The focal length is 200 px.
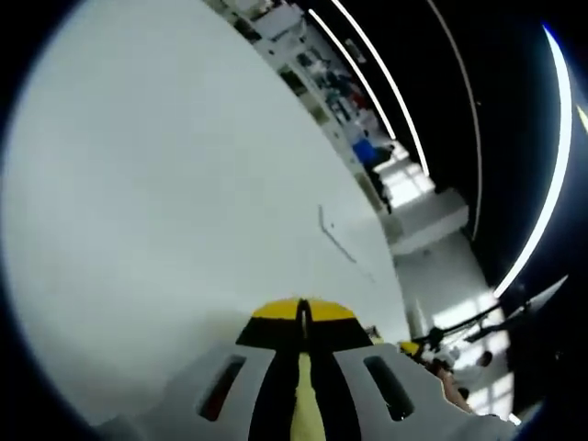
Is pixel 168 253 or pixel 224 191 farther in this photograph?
pixel 224 191

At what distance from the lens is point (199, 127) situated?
0.494 ft

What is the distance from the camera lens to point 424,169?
483.1 centimetres

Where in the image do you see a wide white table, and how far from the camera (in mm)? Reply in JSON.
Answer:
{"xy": [165, 202], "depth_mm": 99}

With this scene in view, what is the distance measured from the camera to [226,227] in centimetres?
13.7

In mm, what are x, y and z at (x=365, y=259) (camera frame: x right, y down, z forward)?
(148, 102, 431)

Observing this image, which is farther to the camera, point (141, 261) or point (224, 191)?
point (224, 191)

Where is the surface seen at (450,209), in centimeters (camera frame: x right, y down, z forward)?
(324.0, -13.1, 334.0)

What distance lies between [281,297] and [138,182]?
138 millimetres

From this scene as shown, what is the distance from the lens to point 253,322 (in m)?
0.081

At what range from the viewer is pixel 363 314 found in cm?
28.5

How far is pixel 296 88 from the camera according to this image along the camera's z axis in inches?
146.35

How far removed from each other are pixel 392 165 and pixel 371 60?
3.409 m

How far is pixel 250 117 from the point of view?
0.826ft

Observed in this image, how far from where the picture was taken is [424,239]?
3679 millimetres

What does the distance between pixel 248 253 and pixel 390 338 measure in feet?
1.395

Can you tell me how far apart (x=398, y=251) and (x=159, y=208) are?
4.443 metres

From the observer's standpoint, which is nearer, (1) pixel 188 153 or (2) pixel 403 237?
(1) pixel 188 153
